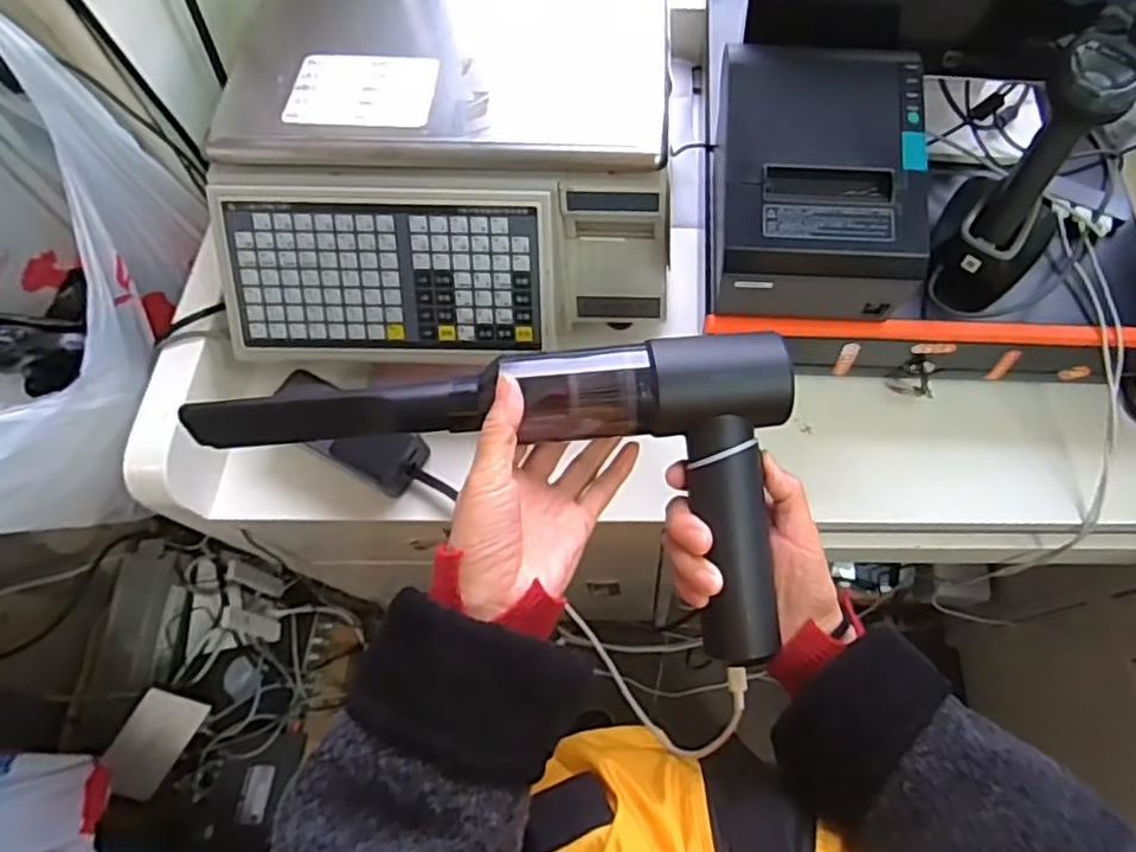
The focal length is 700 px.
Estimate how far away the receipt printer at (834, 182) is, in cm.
55.9
